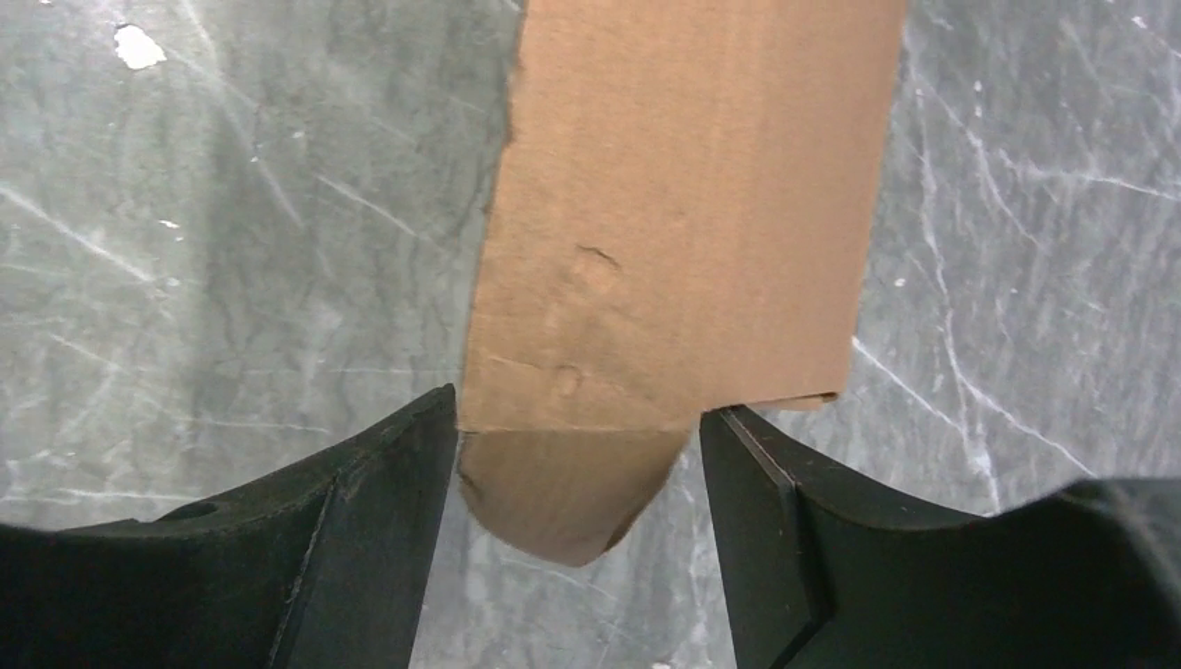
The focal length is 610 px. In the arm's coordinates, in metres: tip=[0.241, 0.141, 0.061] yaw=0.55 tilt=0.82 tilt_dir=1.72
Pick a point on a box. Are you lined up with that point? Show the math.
Box: pixel (683, 202)
Going straight down, the gripper lands at: (578, 407)
Offset right in the image ≈ 0.008 m
Offset up in the image ≈ 0.048 m
Image right, in the arm's axes = (cos(yaw), sin(yaw)) = (cos(0.55), sin(0.55)) = (0.853, 0.523)
Image up, in the arm's axes = (-sin(yaw), cos(yaw)) = (-0.523, 0.853)
Move = offset right × image right + offset up × image up = 0.008 × (0.853, 0.523) + 0.048 × (-0.523, 0.853) = (-0.018, 0.045) m
New position = tip + move = (0.241, 0.141) + (-0.018, 0.045) = (0.223, 0.186) m
Distance to move = √((-0.018)² + 0.045²) = 0.048 m
Lined up (within 0.02 m)? 0.048 ≥ 0.02, so no
